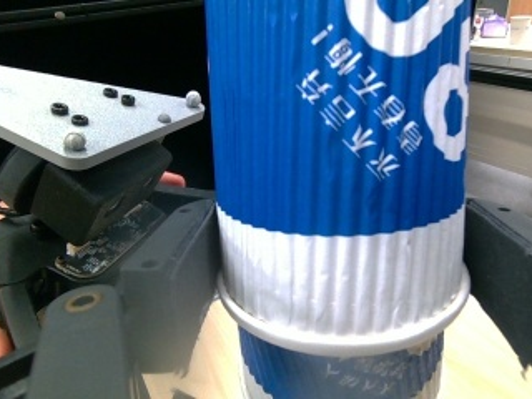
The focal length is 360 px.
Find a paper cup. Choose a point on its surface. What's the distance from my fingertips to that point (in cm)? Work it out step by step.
Where the fingertips would meet: pixel (335, 220), depth ~ 11.2 cm
Paper cup: pixel (339, 78), depth ~ 6.0 cm
Forward = object depth - fingertip depth = 6.0 - 11.2 = -5.2 cm
Right of the fingertips ~ -0.3 cm
Down from the fingertips ~ -2.7 cm
Straight-line distance = sqrt(forward**2 + right**2 + down**2) = sqrt((-5.2)**2 + (-0.3)**2 + (-2.7)**2) = 5.9 cm
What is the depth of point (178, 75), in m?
1.157
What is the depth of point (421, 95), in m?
0.064
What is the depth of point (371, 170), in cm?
6.4
